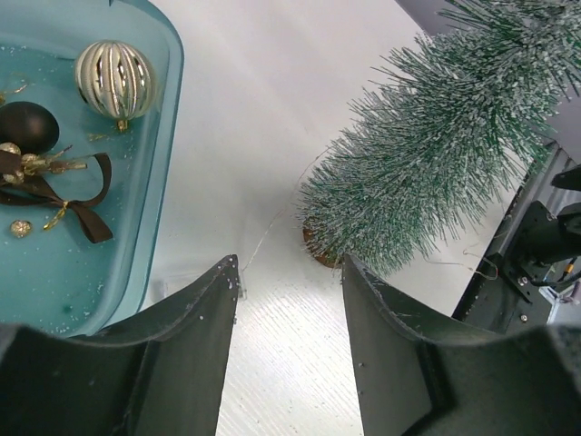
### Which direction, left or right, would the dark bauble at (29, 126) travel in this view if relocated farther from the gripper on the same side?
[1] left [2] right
1

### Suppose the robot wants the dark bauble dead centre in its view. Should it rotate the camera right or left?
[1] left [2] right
1

